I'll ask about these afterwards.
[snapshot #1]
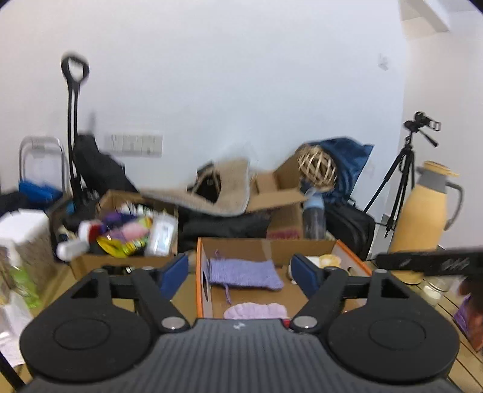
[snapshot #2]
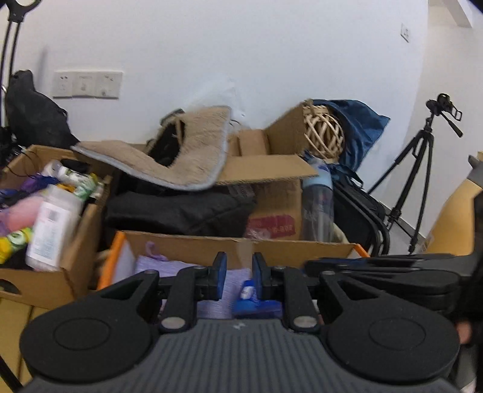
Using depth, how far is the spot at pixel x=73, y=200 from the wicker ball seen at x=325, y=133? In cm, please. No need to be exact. 69 cm.
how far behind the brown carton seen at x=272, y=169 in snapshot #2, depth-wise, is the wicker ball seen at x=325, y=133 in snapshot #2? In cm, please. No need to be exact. 30 cm.
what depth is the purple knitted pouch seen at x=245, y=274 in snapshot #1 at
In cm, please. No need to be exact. 41 cm.
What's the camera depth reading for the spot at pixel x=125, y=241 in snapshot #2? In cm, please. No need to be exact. 21 cm.
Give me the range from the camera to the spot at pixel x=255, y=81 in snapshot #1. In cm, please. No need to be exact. 87 cm.
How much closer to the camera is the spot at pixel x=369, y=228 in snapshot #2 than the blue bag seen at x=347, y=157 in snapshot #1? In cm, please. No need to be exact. 52 cm.
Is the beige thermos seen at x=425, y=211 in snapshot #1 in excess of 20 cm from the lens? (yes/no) Yes.
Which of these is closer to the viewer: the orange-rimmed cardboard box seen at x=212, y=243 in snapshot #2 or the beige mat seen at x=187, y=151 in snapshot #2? The orange-rimmed cardboard box.
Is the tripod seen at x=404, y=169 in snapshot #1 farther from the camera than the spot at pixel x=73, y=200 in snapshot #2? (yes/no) Yes.
